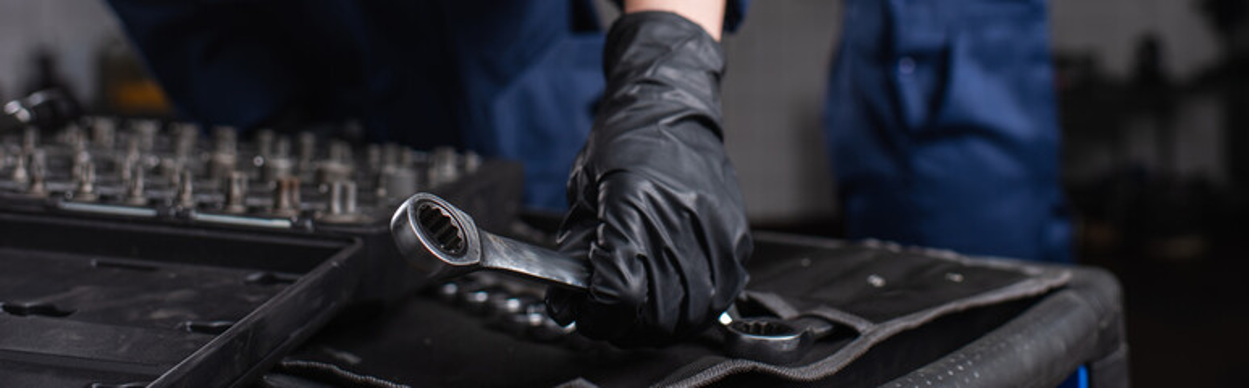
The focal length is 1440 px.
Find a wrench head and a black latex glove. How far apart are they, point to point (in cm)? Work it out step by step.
Wrench head: at (766, 340), depth ≈ 70.4 cm
Black latex glove: at (653, 191), depth ≈ 72.5 cm
Offset across the image ≈ 9.1 cm
Depth offset = 72.5 − 70.4 = 2.1 cm
Total distance = √(offset across the image² + depth offset²) = √(9.1² + 2.1²) = 9.3 cm
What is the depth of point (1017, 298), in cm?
85.9
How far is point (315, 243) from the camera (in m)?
0.775
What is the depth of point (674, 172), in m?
0.743
